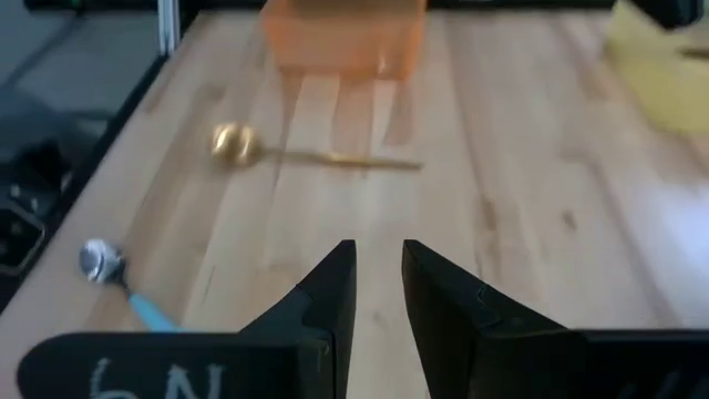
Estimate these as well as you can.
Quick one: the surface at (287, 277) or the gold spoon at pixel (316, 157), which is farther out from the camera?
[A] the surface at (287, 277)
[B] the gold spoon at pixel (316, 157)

B

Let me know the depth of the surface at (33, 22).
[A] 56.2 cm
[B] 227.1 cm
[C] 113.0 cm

A

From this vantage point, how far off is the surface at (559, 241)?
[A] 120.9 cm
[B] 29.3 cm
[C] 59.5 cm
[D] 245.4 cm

B

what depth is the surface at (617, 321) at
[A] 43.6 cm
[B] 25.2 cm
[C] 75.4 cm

B

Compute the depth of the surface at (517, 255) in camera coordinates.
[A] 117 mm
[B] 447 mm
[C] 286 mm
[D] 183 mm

C

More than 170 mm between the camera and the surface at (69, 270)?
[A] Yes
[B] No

A

